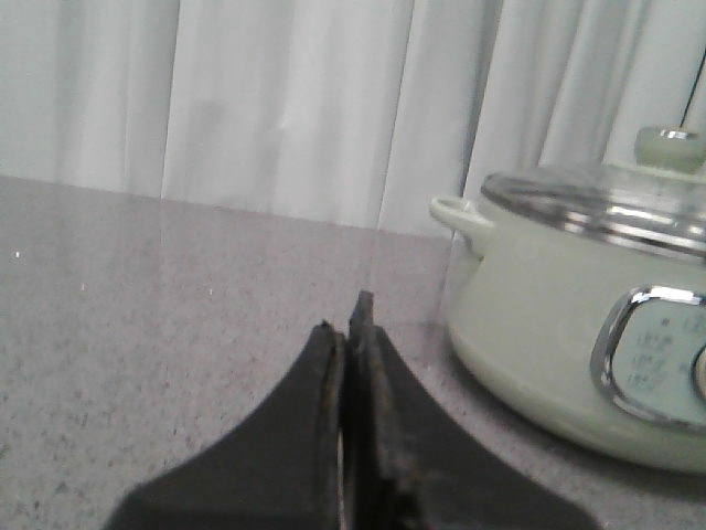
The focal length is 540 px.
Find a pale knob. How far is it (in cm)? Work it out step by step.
Position in the image: (672, 147)
Edge pixels: (667, 169), (674, 127)
Apparent size = √((674 − 667)² + (169 − 127)²) = 43 px
Real size ≈ 2.7 cm
Distance from the camera = focal length × real size / apparent size = 540 × 2.7 / 43 = 33.9 cm
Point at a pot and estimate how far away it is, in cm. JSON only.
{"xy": [585, 332], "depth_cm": 30.9}
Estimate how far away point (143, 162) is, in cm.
77.7
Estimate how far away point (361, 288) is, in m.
0.557
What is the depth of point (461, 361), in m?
0.430
